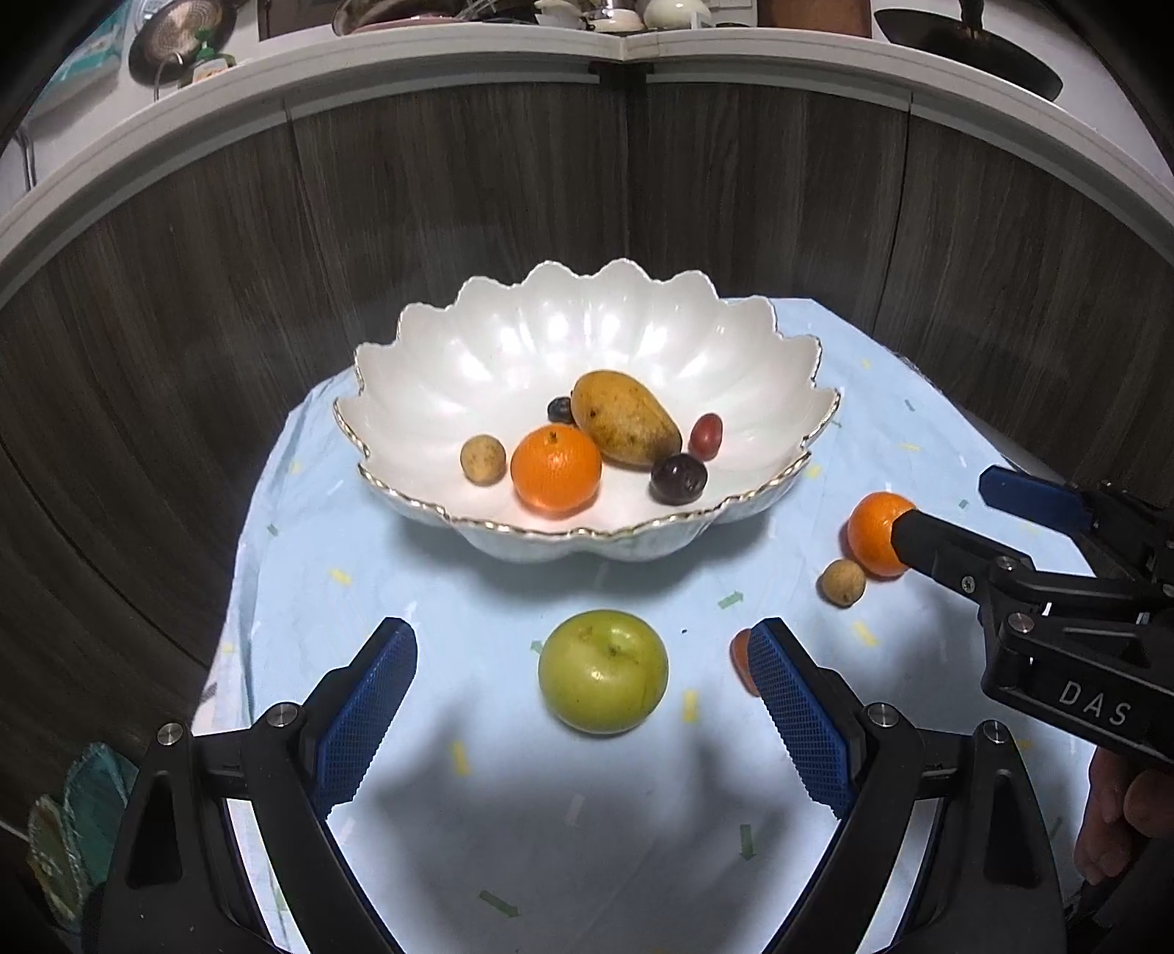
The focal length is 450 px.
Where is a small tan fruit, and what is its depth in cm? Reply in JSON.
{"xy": [483, 459], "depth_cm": 23.7}
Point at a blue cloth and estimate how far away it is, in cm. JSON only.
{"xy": [441, 845], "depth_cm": 12.9}
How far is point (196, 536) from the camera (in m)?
0.359
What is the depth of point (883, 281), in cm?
37.4
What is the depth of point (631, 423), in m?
0.237
